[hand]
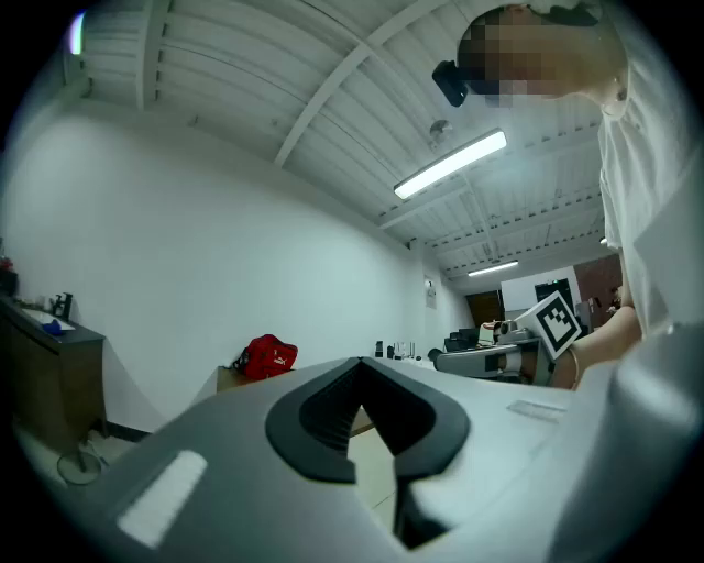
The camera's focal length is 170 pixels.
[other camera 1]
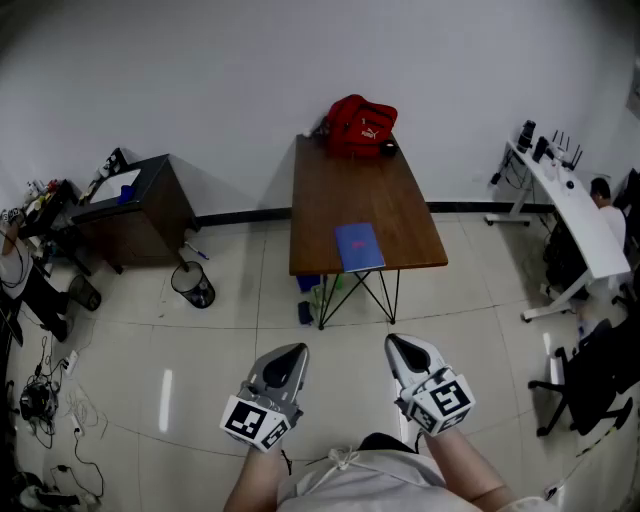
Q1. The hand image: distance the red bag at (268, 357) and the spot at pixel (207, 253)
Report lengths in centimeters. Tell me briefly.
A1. Best guess: 87.1 cm.

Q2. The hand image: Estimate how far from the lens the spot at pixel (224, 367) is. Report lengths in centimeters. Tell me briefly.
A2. Close to 90.2 cm.

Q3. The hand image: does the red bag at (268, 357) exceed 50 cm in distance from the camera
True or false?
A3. true

